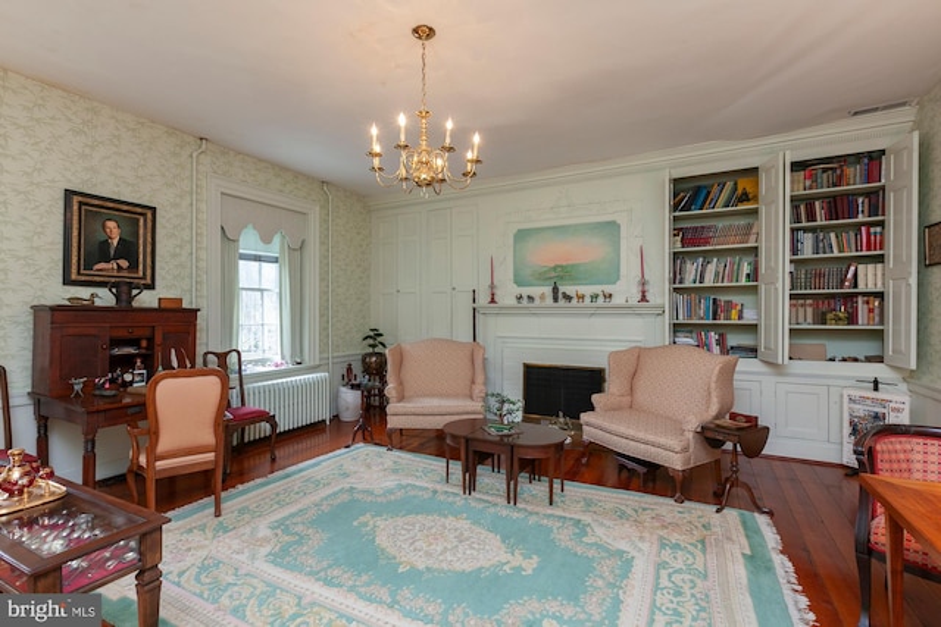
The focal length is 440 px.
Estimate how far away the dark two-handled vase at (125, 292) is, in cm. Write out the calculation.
Opposite edges: (107, 290), (143, 290)
Real size ≈ 27.9 cm
Apparent size = 143 - 107 = 36 px
Depth = focal length × real size / apparent size = 440 × 27.9 / 36 = 341.0 cm
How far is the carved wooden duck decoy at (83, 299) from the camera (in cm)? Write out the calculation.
Opposite edges: (67, 302), (101, 297)
Real size ≈ 24.9 cm
Apparent size = √((101 - 67)² + (302 - 297)²) = 34 px
Depth = focal length × real size / apparent size = 440 × 24.9 / 34 = 322.2 cm
